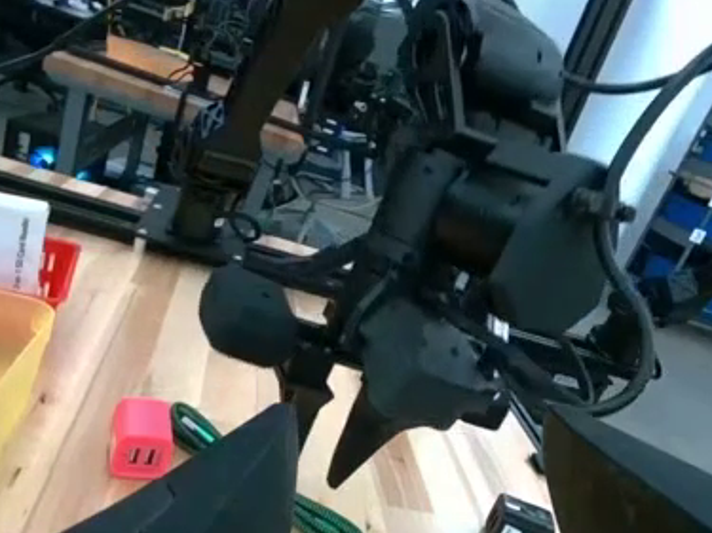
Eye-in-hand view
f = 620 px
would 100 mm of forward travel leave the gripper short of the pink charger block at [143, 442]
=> yes
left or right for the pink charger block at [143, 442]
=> left
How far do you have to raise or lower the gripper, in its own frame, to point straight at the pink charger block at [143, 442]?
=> down 135 mm
